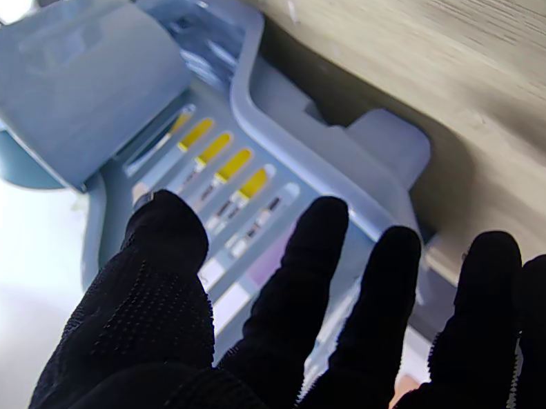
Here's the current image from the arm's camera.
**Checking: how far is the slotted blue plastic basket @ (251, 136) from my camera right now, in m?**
0.226 m.

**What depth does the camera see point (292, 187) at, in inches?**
8.3 in.

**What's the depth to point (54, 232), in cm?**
89.2 cm.

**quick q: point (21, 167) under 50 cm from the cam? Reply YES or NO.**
YES.

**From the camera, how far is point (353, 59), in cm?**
20.8 cm.

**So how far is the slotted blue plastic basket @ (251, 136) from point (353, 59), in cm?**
7.2 cm.

